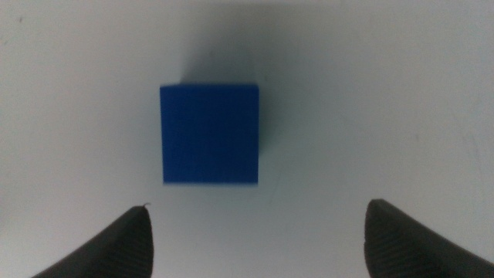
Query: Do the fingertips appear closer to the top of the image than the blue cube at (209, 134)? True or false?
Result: false
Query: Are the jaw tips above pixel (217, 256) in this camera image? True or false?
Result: true
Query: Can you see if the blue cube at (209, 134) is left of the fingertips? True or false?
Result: true
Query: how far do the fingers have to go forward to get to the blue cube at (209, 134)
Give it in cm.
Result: 6.5 centimetres
